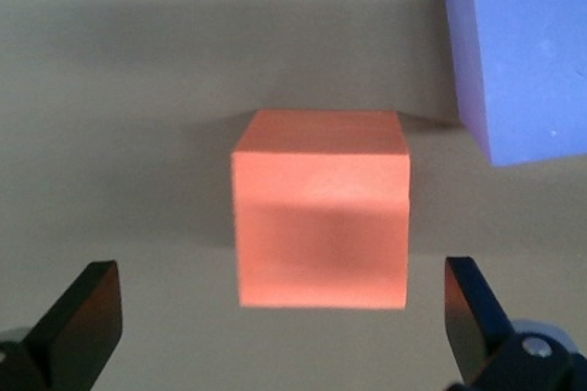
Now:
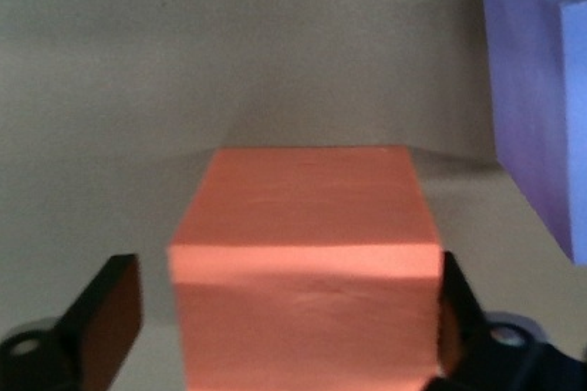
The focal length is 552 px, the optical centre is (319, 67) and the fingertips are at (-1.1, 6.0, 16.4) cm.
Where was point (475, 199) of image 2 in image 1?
[444, 148]
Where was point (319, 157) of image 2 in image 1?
[331, 116]
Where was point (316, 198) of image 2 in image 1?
[329, 135]
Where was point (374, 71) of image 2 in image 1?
[370, 54]
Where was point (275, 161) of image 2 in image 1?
[300, 117]
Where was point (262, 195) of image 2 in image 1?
[292, 133]
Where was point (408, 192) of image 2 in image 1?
[393, 132]
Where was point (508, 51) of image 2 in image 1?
[457, 33]
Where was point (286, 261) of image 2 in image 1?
[309, 163]
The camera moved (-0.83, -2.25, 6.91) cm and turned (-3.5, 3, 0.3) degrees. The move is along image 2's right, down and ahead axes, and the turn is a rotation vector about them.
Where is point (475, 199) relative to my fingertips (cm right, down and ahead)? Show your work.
In image 1: (444, 148)
Lens distortion: small
Corrected for the turn = (444, 148) rotated by (3.5, -3, -0.3) degrees = (414, 113)
Disparity in y = 113 - 199 = -86 px
Pixels from centre = 113 - 67 = 46 px
Depth = (focal length · move down - pixels from centre · move ahead) / disparity = (552 · (-2.25) - 46 · 6.91) / (-86) = (-1242 - 317.86) / (-86) = -1559.86 / (-86) = 18.1 cm
Right of the camera = (x - centre x) · depth / focal length = (475 - 319) · 18.1 / 552 = 5.1 cm
Down from the camera = (y - centre y) · depth / focal length = (199 - 67) · 18.1 / 552 = 4.3 cm
Offset = (right, down, depth) - fingertips = (5.1, 4.3, 18.1) - (-1.1, 6.0, 16.4) = (6.2, -1.7, 1.7) cm
Between the fingers? no
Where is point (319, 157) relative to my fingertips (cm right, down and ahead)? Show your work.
In image 1: (331, 116)
Lens distortion: small
Corrected for the turn = (331, 116) rotated by (3.5, -3, -0.3) degrees = (302, 82)
Disparity in y = 82 - 157 = -75 px
Pixels from centre = 82 - 67 = 15 px
Depth = (focal length · move down - pixels from centre · move ahead) / disparity = (552 · (-2.25) - 15 · 6.91) / (-75) = (-1242 - 103.65) / (-75) = -1345.65 / (-75) = 17.9 cm
Right of the camera = (x - centre x) · depth / focal length = (319 - 319) · 17.9 / 552 = 0.0 cm
Down from the camera = (y - centre y) · depth / focal length = (157 - 67) · 17.9 / 552 = 2.9 cm
Offset = (right, down, depth) - fingertips = (0.0, 2.9, 17.9) - (-1.1, 6.0, 16.4) = (1.1, -3.1, 1.5) cm
Between the fingers? no
